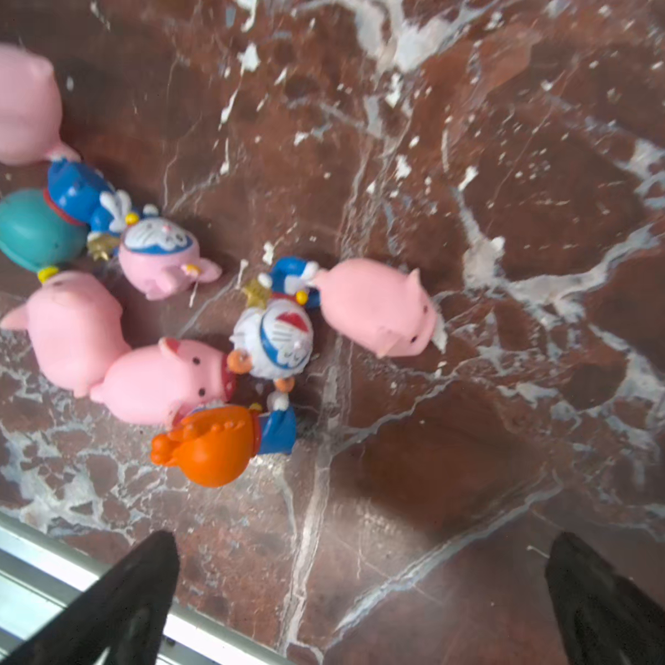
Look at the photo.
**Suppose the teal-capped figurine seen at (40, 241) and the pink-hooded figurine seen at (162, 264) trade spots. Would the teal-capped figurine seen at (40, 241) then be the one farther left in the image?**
no

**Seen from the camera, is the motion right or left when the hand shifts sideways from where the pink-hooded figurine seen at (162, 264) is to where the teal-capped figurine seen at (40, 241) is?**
left

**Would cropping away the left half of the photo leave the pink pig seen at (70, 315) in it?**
no

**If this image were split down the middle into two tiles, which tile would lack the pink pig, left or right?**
right

